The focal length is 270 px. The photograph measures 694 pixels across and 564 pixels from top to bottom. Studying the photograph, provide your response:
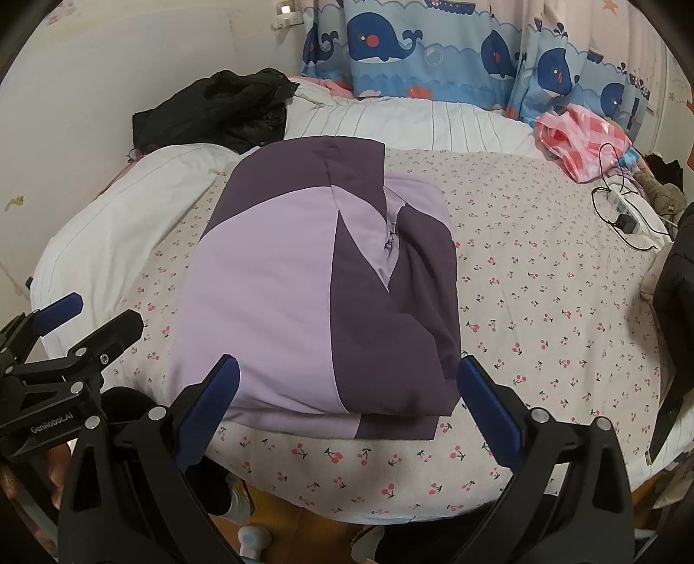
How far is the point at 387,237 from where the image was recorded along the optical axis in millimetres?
263

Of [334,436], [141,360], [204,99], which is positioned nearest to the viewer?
[334,436]

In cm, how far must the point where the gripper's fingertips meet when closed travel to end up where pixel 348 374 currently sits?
4.6

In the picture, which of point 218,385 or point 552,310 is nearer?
point 218,385

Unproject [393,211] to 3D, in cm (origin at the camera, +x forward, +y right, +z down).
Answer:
(29.4, 5.5, -7.9)

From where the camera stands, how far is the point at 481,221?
44.3 centimetres

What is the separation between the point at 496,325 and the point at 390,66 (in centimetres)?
103.7

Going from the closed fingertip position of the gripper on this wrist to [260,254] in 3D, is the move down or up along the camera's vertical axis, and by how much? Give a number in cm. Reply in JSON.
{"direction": "up", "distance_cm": 6.0}

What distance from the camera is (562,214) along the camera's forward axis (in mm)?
445

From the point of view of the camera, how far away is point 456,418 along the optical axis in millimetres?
235

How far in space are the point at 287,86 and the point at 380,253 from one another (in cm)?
83.6

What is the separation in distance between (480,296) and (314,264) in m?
0.25

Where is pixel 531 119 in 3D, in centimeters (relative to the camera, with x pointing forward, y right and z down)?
(68.5, 71.0, -61.4)

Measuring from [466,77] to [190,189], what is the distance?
1083 mm

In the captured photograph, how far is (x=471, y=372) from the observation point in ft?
0.29

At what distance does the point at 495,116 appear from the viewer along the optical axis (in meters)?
0.72

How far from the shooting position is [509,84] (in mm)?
756

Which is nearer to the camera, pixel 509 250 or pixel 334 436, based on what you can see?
pixel 334 436

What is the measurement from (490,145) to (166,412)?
89.4 cm

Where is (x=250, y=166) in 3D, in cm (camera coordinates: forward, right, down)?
(32.2, -12.7, -15.5)

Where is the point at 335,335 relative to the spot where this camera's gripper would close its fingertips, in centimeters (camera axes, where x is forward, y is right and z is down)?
(5.3, -0.8, 0.1)

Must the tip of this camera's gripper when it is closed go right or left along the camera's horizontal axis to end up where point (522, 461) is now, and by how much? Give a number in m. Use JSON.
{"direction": "right", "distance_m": 0.046}

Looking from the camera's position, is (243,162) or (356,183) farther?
(243,162)

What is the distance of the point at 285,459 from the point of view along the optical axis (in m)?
0.23

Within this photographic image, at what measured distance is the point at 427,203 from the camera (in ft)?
1.09

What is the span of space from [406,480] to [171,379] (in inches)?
9.67

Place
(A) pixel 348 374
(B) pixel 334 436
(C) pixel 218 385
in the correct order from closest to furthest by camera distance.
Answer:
(C) pixel 218 385 < (A) pixel 348 374 < (B) pixel 334 436
